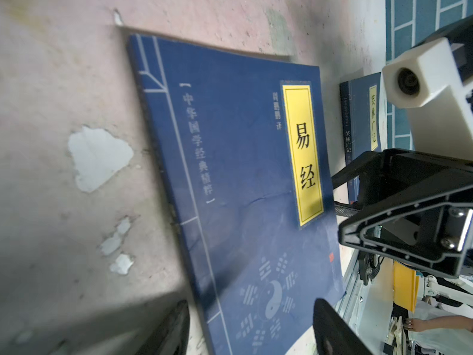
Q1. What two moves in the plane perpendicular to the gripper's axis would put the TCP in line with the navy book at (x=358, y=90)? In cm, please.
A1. 14.4 centimetres to the right, 8.2 centimetres up

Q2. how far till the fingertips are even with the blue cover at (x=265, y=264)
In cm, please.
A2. Approx. 2.8 centimetres

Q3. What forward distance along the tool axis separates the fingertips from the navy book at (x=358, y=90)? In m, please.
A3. Approx. 0.225 metres

